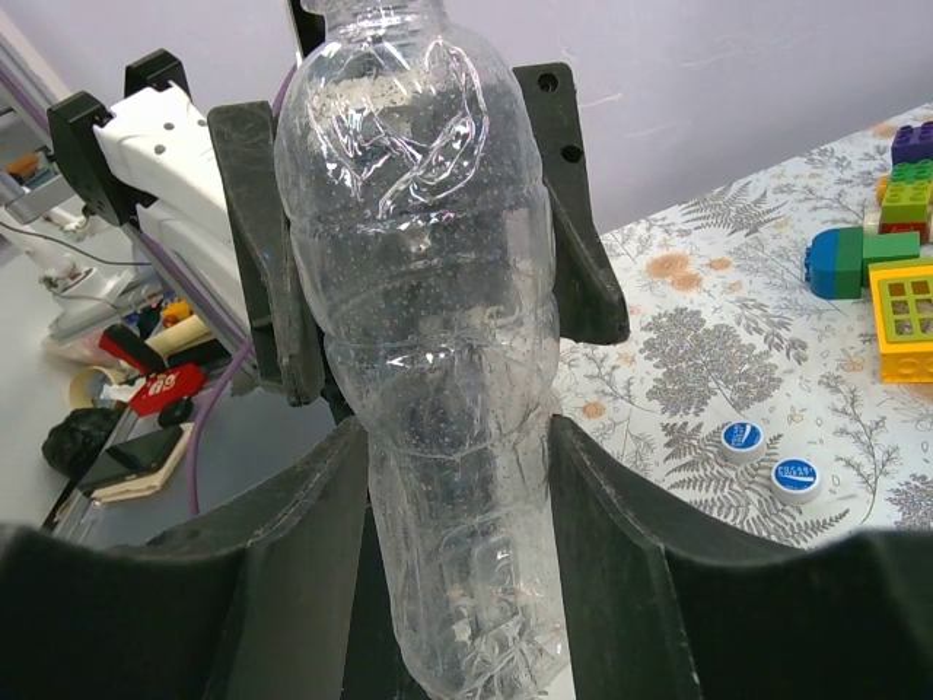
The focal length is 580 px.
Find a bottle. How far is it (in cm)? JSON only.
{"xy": [410, 174], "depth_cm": 10.6}
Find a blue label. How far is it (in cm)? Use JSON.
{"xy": [795, 474], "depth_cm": 37.7}
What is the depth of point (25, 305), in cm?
130.7
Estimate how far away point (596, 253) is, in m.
0.163
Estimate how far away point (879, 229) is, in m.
0.504
